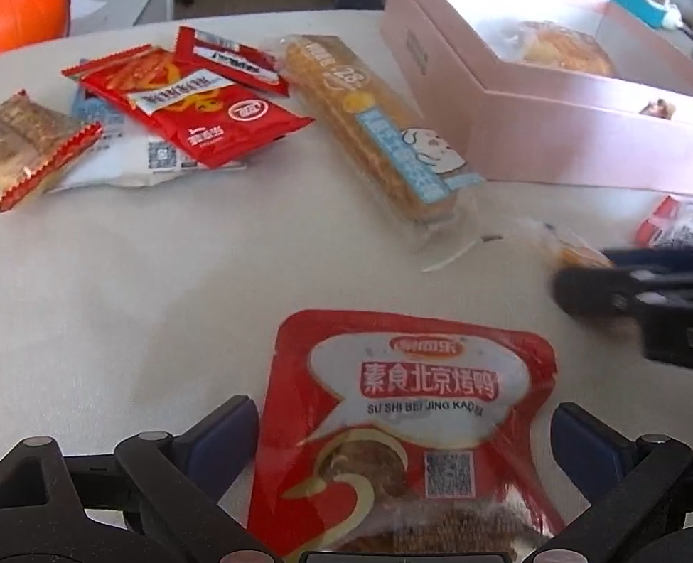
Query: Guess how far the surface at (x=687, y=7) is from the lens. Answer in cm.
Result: 104.3
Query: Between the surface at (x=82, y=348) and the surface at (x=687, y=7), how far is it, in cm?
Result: 150.1
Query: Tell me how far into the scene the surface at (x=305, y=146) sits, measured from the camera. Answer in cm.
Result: 26.4
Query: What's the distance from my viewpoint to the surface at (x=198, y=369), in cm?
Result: 17.2
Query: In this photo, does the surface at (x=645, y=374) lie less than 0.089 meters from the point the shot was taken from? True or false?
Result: false
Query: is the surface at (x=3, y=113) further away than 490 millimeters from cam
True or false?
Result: false
